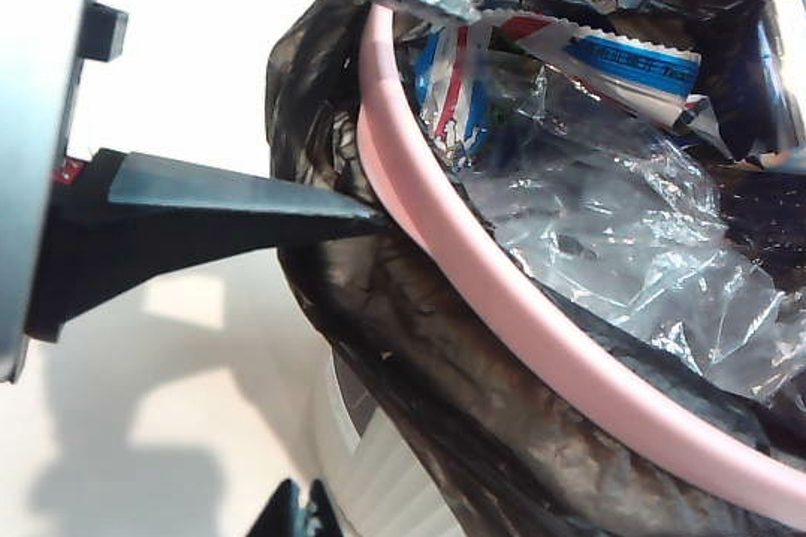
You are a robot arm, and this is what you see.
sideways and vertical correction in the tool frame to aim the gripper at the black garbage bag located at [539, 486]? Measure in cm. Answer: Go 4.8 cm right and 5.0 cm down.
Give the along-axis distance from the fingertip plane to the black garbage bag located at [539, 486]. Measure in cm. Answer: Estimated 3.7 cm.
